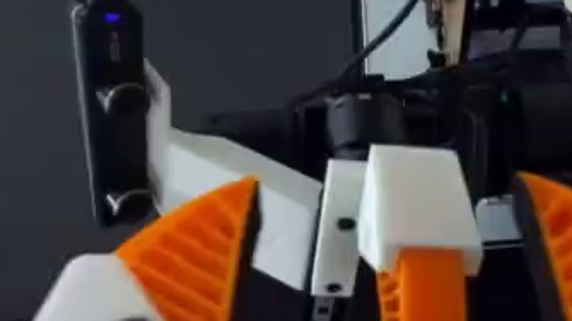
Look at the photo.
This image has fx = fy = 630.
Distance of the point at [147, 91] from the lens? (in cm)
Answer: about 31.2 cm
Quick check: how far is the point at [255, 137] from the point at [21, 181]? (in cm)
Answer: about 323.5 cm
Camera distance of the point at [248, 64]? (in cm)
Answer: about 344.8 cm
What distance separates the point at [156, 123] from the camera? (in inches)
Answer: about 12.5 in
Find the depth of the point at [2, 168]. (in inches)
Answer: about 132.9 in
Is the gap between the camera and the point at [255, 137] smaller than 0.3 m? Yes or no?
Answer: no
